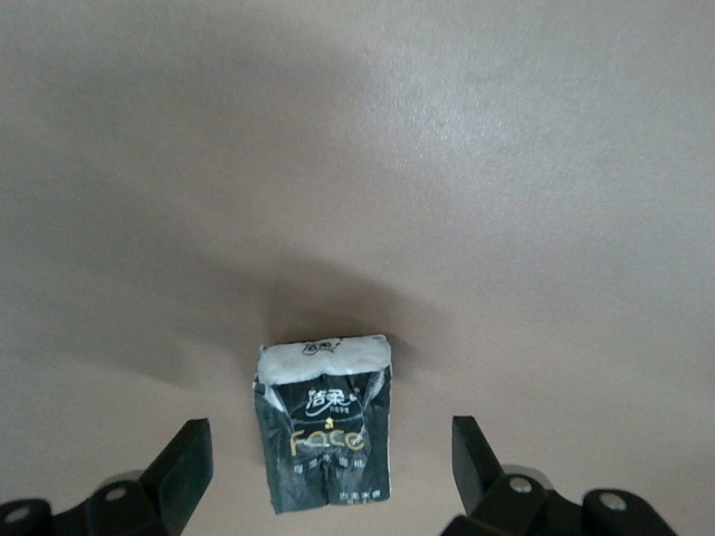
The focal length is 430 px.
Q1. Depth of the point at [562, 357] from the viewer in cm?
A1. 19.1cm.

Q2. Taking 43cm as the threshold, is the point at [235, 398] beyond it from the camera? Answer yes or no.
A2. No.

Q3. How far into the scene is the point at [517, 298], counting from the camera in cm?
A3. 17.9cm.

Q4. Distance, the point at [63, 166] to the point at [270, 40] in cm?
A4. 8.4cm.

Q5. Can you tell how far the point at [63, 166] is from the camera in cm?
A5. 14.8cm.

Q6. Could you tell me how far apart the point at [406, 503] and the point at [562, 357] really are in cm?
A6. 10.7cm.

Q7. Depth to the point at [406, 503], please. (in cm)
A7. 21.8cm.

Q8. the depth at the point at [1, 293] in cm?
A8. 16.3cm.

